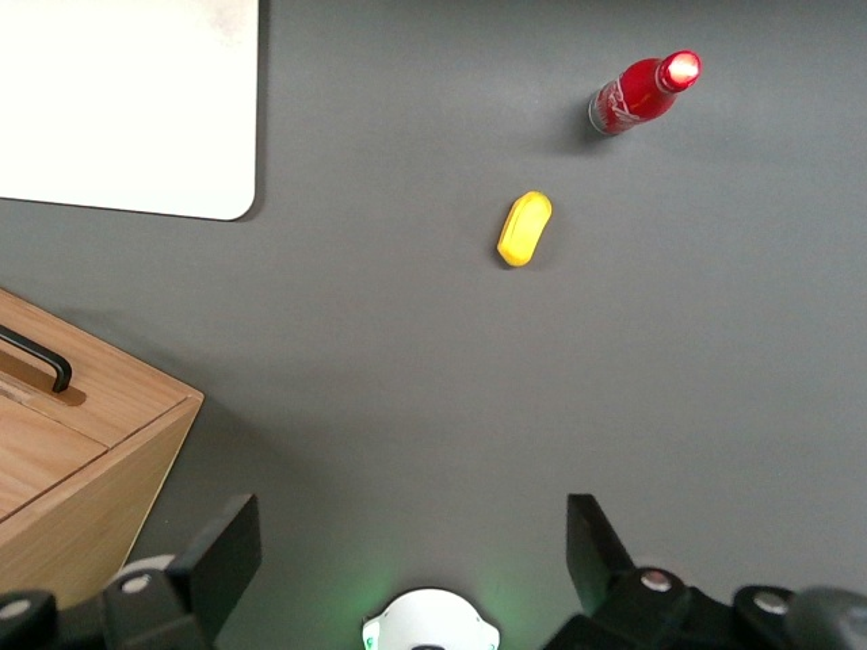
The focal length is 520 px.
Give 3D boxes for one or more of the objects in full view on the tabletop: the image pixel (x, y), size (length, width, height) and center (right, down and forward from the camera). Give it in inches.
red bottle: [649, 87], [1.9, 1.7, 7.2], [7.1, -8.1, 18.9] in

